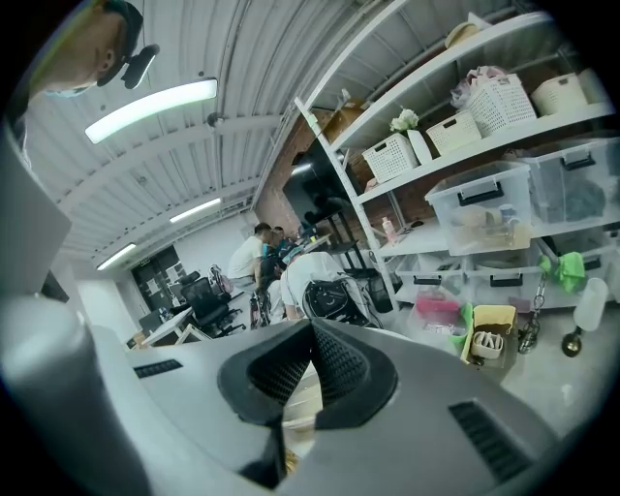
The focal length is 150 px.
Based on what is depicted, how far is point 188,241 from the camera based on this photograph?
3.619 metres

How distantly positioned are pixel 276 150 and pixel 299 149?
1.942 feet

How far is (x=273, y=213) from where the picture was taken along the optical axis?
377.6 cm

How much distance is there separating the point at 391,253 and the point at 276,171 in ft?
9.067

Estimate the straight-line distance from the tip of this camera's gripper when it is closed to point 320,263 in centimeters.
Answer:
85.9

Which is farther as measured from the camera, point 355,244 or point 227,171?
point 227,171

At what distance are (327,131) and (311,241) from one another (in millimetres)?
1608

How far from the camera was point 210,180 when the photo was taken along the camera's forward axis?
2.649m

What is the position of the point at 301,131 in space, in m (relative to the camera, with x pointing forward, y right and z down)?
(1.807, -0.139, -1.698)

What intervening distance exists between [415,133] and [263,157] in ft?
10.634

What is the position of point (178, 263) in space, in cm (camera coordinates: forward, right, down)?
(345.7, -392.6, 46.0)

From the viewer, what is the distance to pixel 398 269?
35.45 inches

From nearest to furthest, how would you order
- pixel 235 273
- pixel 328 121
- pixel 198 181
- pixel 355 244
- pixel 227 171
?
1. pixel 328 121
2. pixel 355 244
3. pixel 235 273
4. pixel 198 181
5. pixel 227 171

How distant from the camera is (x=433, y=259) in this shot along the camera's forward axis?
944 millimetres

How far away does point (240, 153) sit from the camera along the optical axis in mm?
2416

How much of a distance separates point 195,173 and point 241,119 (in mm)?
1380

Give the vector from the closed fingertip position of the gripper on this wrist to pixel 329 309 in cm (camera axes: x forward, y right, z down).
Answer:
(69.6, 11.4, 30.4)

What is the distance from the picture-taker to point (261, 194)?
3896mm

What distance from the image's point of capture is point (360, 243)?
1.994 metres

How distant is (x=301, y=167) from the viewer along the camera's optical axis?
1.512 m

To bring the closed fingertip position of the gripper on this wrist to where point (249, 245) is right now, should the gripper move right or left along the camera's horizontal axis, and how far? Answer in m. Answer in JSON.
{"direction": "left", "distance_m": 0.798}

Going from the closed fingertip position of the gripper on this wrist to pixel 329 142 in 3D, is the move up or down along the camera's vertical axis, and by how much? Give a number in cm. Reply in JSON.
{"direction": "up", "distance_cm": 82.7}

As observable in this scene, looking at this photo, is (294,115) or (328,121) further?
(294,115)

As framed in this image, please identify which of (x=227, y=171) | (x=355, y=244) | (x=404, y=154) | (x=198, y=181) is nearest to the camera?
(x=404, y=154)

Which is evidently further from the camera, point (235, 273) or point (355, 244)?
point (235, 273)

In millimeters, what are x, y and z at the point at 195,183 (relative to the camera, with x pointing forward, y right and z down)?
(2399, -2377, -1311)

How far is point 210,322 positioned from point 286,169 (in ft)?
9.353
